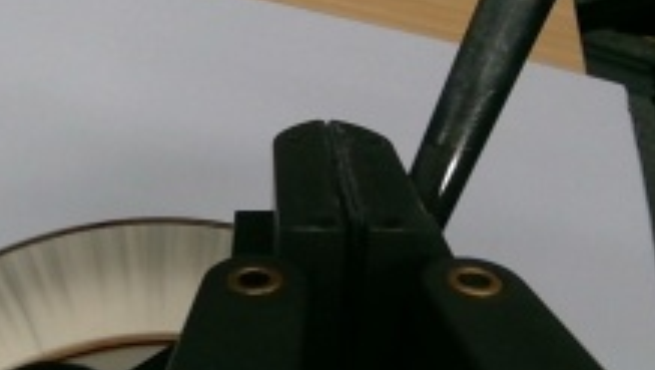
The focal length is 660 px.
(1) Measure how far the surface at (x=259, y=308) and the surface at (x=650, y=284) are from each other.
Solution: 22.9 cm
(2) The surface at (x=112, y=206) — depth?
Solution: 21.8 cm
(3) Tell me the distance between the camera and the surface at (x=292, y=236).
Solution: 8.2 cm
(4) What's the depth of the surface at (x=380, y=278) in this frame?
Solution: 8.3 cm
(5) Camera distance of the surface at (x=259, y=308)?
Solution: 6.9 cm
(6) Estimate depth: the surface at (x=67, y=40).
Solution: 24.9 cm
